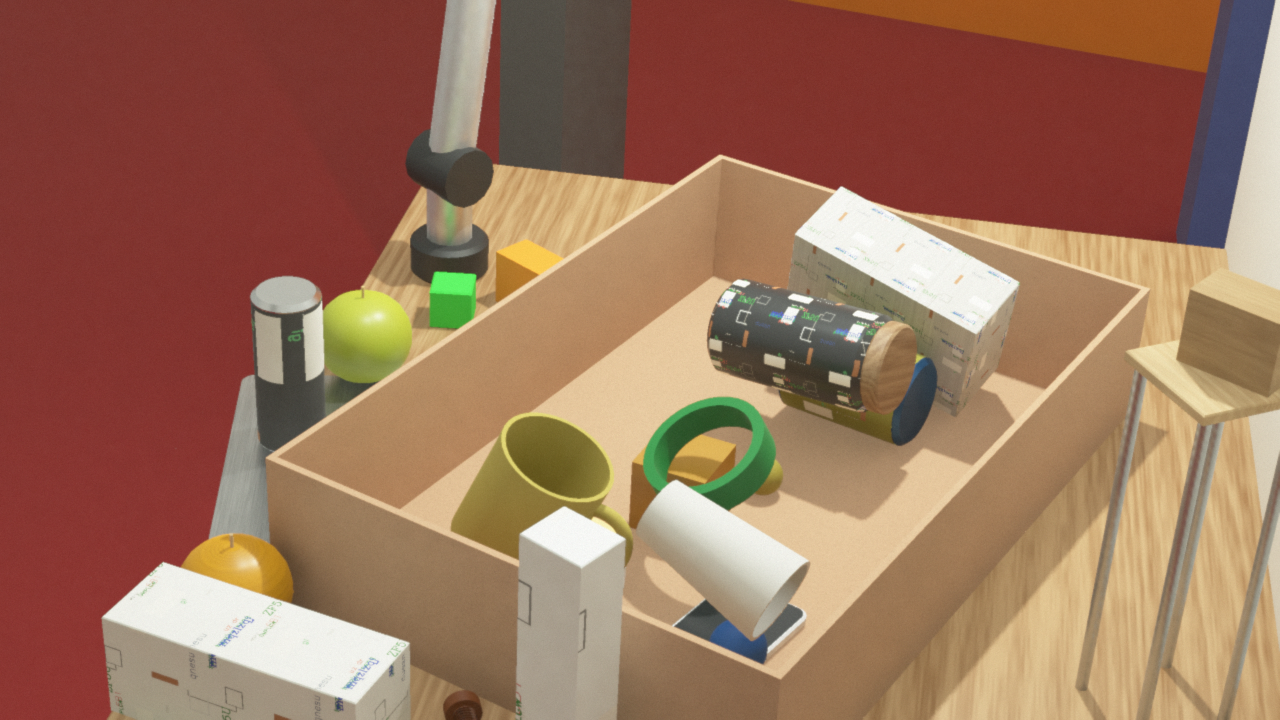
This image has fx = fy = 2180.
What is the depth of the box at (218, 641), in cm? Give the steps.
Real span: about 19.4 cm
Opposite edges: (104, 641), (404, 641)
Span in the image = 404 - 104 = 300 px
Distance = focal length * real span / span in the image = 2180 * 19.4 / 300 = 141.0 cm
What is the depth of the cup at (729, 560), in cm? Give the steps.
Real span: about 11.6 cm
Opposite edges: (654, 500), (785, 605)
Span in the image = sqrt((785 - 654)^2 + (605 - 500)^2) = 168 px
Distance = focal length * real span / span in the image = 2180 * 11.6 / 168 = 150.5 cm
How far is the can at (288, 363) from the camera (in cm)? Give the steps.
Real span: about 5.2 cm
Opposite edges: (254, 365), (323, 362)
Span in the image = sqrt((323 - 254)^2 + (365 - 362)^2) = 69 px
Distance = focal length * real span / span in the image = 2180 * 5.2 / 69 = 164.3 cm
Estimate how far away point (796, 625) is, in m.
1.518
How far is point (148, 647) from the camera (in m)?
1.378
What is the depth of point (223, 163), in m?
3.925
